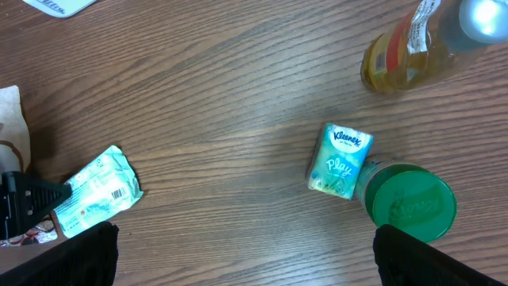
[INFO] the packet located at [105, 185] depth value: 335 mm
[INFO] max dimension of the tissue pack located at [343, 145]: 73 mm
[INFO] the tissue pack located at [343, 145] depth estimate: 266 mm
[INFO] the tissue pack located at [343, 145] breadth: 49 mm
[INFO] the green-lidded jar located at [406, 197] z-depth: 214 mm
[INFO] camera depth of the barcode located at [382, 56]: 220 mm
